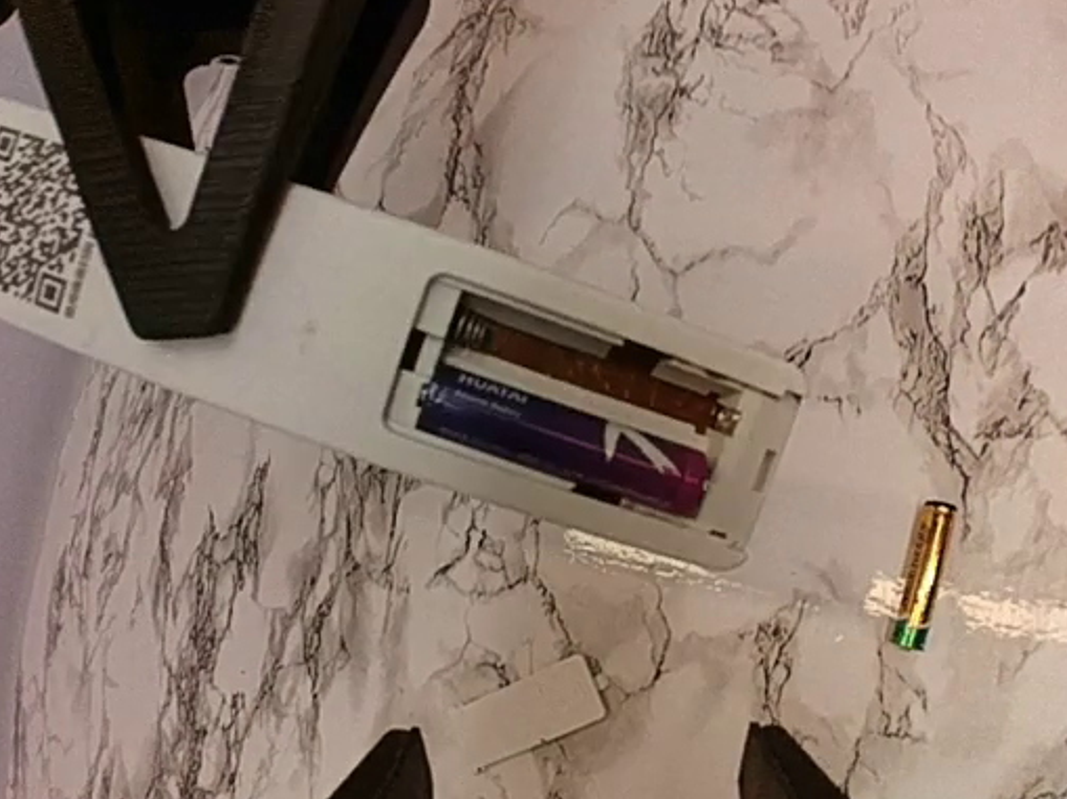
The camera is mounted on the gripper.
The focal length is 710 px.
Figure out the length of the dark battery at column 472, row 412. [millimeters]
45 mm

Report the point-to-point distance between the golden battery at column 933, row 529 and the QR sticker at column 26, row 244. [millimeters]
219 mm

